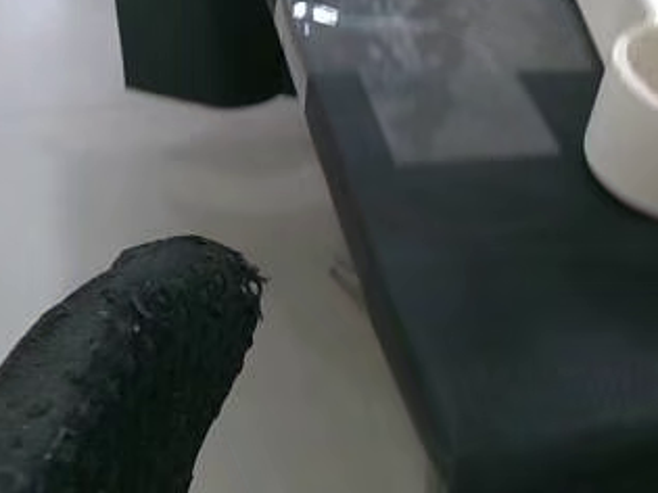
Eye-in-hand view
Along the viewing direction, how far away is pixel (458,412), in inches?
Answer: Approximately 7.5 inches.
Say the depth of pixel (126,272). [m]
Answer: Approximately 0.089 meters.
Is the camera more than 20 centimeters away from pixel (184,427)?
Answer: No.
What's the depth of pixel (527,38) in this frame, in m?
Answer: Approximately 0.294 meters.
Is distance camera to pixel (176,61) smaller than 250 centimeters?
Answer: Yes.
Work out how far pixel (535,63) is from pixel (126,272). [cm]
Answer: Approximately 22.3 centimeters.
